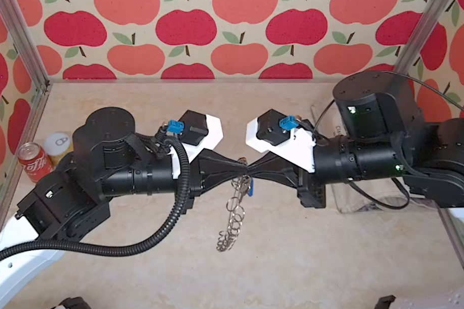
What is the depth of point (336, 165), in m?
0.433
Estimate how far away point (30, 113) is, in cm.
122.7
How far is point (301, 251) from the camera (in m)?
0.879
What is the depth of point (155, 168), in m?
0.478
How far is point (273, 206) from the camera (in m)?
0.948
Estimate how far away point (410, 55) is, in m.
1.152
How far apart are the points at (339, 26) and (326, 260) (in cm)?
67.4
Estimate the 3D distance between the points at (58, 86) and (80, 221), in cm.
91.5
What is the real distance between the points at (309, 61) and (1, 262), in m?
1.064
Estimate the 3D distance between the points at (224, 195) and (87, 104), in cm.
78.4
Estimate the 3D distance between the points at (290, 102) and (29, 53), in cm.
84.8
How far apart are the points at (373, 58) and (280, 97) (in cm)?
33.3
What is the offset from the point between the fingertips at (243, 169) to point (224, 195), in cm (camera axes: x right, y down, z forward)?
-2.7, 3.7, 0.0
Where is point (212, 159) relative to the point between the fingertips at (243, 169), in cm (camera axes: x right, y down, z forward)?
-4.5, -1.7, -2.5
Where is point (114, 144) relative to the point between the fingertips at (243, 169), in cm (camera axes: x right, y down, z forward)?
-15.8, -4.4, -11.1
